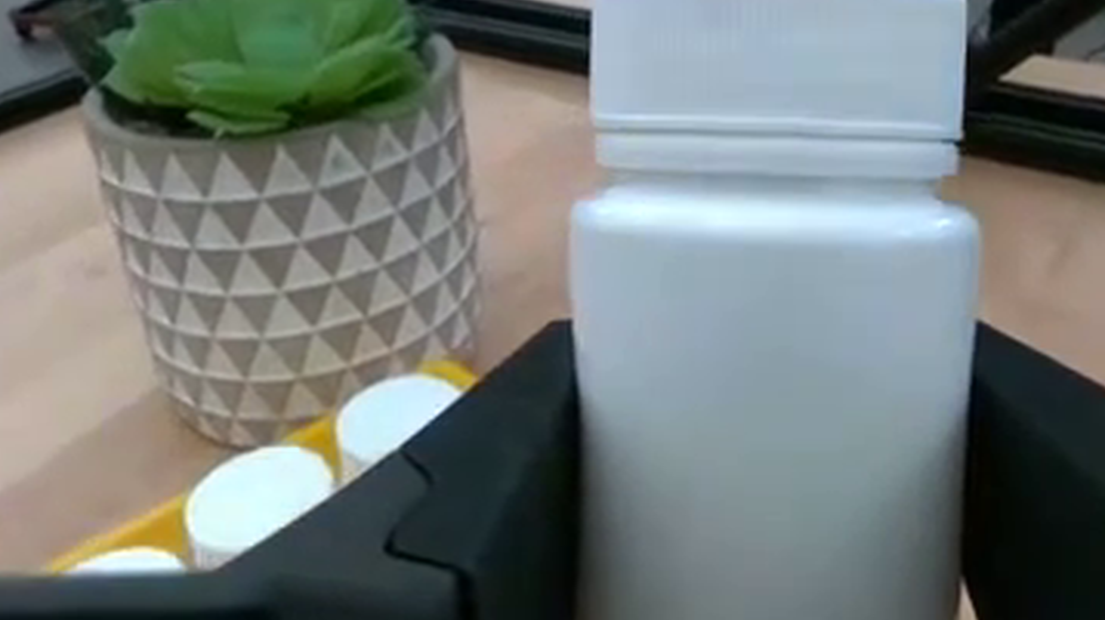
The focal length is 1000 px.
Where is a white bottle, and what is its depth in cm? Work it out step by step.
Pixel: (773, 334)
Edges: (575, 342), (973, 342)
Span in the image = 973 - 575 = 398 px
Real span ~ 3.4 cm
Depth = focal length * real span / span in the image = 1000 * 3.4 / 398 = 8.5 cm
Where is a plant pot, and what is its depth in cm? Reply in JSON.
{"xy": [285, 239], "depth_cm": 32.4}
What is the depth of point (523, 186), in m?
0.552
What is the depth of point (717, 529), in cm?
8.2
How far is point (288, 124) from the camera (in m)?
0.316
